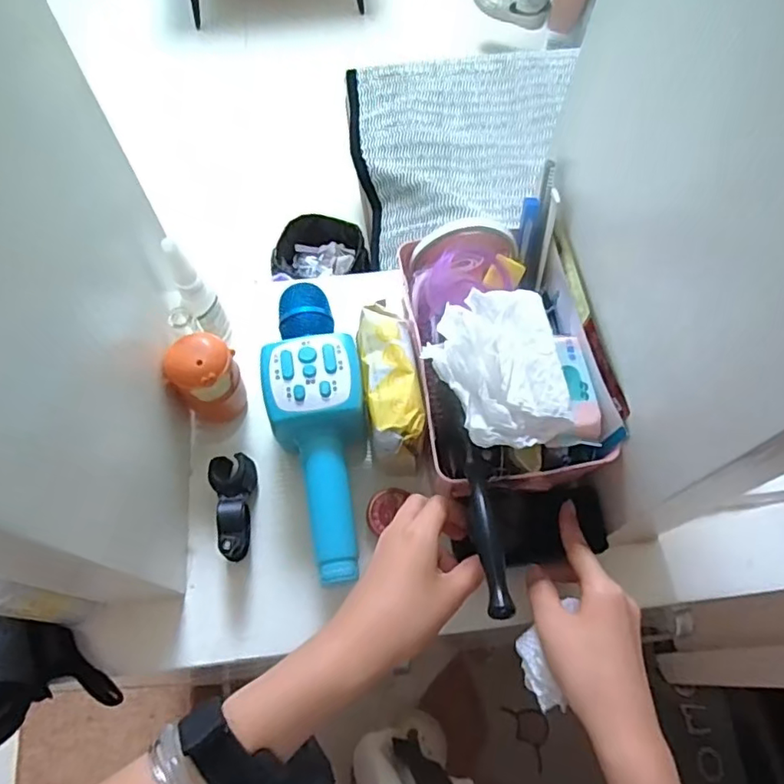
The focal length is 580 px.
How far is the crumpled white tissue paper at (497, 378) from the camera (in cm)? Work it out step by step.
Endpoints: (497, 291), (497, 445)
Physical size ≈ 10.0 cm
Apparent size = 445 − 291 = 154 px
Depth = focal length × physical size ÷ apparent size = 580 × 10.0 ÷ 154 = 37.7 cm
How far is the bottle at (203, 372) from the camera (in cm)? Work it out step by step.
Endpoints: (203, 331), (203, 421)
Physical size ≈ 7.3 cm
Apparent size = 421 − 331 = 90 px
Depth = focal length × physical size ÷ apparent size = 580 × 7.3 ÷ 90 = 47.0 cm
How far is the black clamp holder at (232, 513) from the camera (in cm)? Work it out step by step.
Endpoints: (225, 456), (241, 561)
Physical size ≈ 8.0 cm
Apparent size = √((241 − 225)² + (561 − 456)²) = 106 px
Depth = focal length × physical size ÷ apparent size = 580 × 8.0 ÷ 106 = 43.8 cm
